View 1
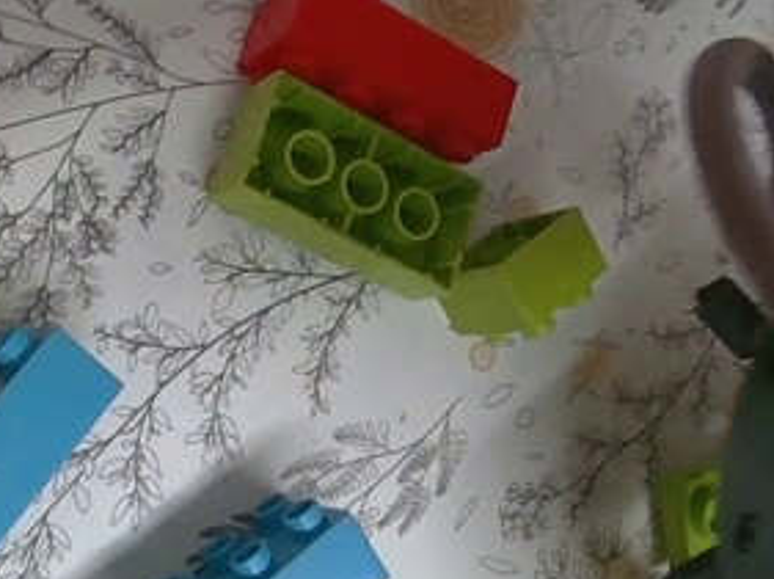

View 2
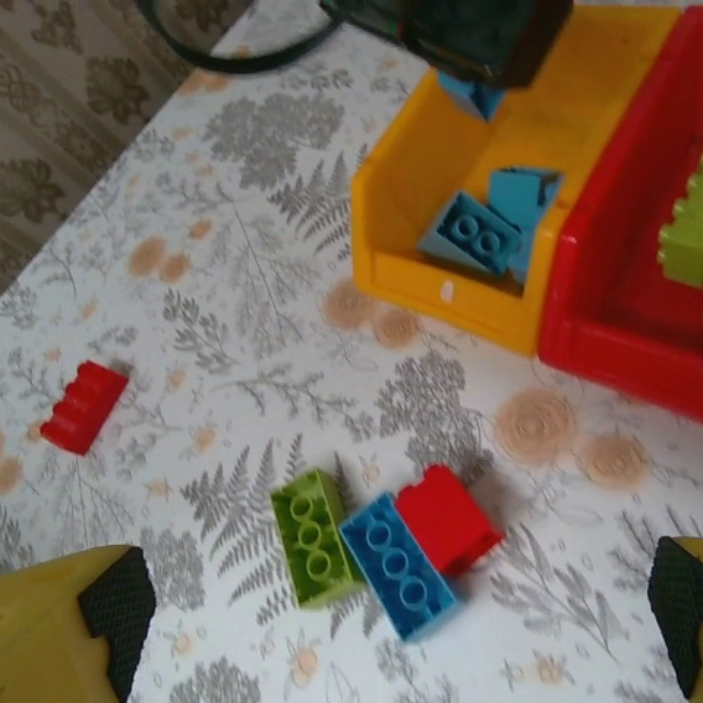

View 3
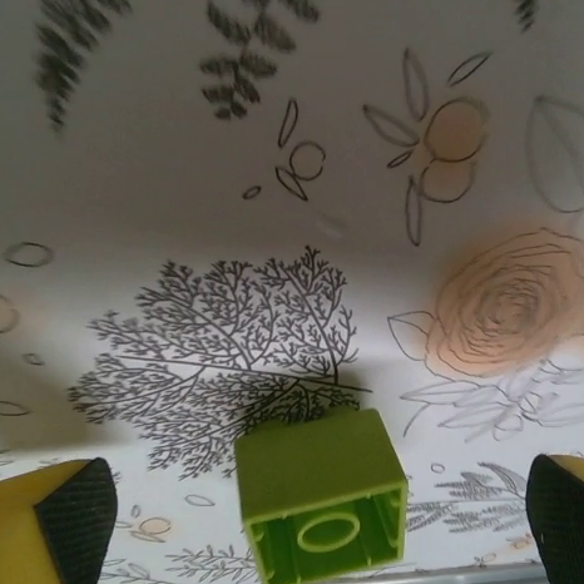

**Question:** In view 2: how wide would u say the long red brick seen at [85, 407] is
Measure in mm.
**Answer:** 36 mm

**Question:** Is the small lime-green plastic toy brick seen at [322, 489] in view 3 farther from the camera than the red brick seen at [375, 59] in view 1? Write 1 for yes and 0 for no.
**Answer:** 0

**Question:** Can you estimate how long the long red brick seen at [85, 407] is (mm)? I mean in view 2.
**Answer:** 64 mm

